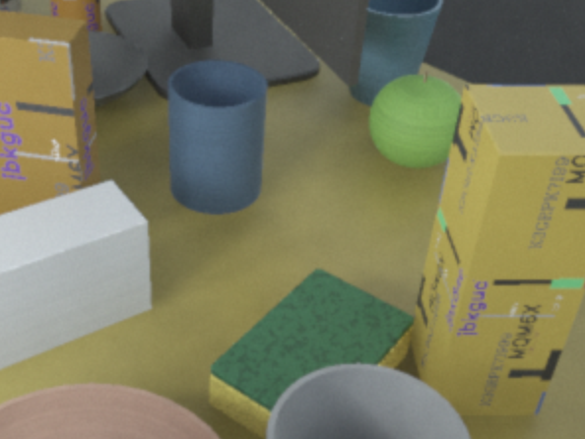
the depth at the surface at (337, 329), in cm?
Roughly 52.0 cm.
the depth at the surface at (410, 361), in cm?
Roughly 55.0 cm.
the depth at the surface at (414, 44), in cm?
Roughly 75.4 cm.
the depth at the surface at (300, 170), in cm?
Roughly 70.9 cm.
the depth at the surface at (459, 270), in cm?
Roughly 45.8 cm.
